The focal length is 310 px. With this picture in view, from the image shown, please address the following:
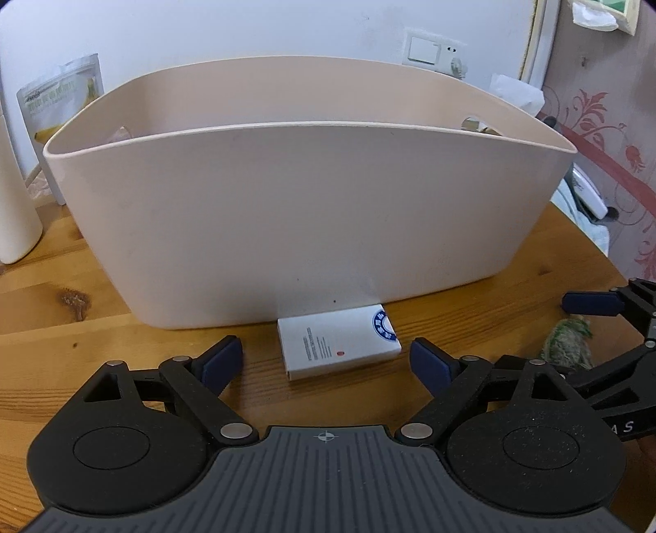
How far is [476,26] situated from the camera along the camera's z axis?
46.4 centimetres

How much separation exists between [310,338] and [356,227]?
6.4 centimetres

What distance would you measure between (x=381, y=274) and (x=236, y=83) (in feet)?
0.692

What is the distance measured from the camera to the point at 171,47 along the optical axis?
350mm

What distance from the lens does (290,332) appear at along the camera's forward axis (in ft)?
0.504

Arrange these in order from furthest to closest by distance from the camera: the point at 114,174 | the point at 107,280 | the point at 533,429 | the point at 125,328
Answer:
the point at 107,280 > the point at 125,328 > the point at 114,174 > the point at 533,429

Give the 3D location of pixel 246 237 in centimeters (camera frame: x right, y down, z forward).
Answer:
(-3.0, -1.2, 11.1)

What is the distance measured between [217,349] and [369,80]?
0.886 feet

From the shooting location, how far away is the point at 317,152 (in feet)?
0.292

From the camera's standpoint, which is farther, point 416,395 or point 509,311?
point 509,311

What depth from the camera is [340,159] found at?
0.305 feet

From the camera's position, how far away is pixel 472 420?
0.197ft

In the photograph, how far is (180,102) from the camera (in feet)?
0.716

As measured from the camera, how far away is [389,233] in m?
0.128

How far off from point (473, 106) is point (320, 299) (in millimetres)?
228

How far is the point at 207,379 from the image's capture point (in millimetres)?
102

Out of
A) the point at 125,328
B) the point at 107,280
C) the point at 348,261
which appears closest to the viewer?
the point at 348,261

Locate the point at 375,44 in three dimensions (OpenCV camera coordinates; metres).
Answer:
(0.092, -0.425, 0.462)

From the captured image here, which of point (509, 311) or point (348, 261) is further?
point (509, 311)

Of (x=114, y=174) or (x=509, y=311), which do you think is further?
(x=509, y=311)

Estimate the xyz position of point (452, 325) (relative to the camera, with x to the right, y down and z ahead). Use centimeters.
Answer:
(8.1, 3.6, 18.3)

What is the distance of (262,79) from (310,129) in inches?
7.98

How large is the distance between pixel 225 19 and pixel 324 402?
537 millimetres
